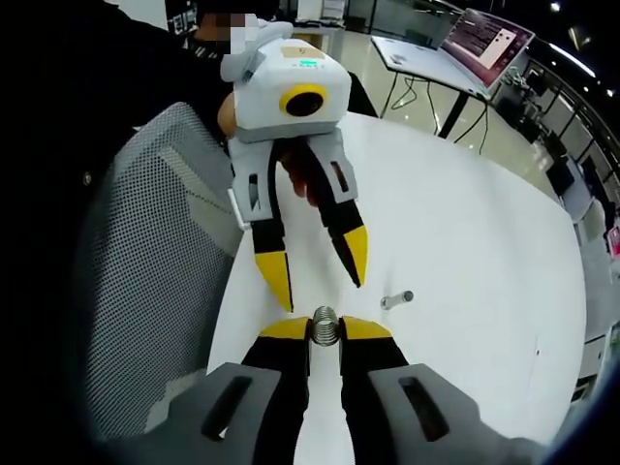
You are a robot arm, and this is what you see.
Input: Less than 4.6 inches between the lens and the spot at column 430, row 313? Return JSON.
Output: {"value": false}
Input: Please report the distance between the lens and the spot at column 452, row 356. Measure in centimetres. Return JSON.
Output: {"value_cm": 18.8}
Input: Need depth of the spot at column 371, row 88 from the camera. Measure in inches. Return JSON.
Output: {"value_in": 74.1}
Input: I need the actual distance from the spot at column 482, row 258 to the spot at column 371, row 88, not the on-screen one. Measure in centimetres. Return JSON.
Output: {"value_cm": 235.1}
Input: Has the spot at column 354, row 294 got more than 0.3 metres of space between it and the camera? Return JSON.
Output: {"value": false}
